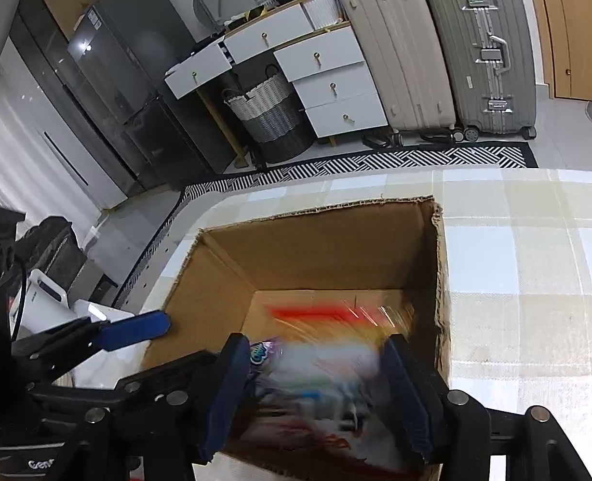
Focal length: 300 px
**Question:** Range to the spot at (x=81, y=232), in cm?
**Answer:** 313.3 centimeters

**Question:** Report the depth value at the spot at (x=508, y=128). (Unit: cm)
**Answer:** 112.1 centimeters

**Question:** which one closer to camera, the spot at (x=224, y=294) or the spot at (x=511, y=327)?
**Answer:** the spot at (x=511, y=327)

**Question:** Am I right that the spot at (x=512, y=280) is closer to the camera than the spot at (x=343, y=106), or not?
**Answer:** yes

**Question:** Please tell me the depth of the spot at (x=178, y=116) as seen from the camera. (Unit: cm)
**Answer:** 192.7 centimeters

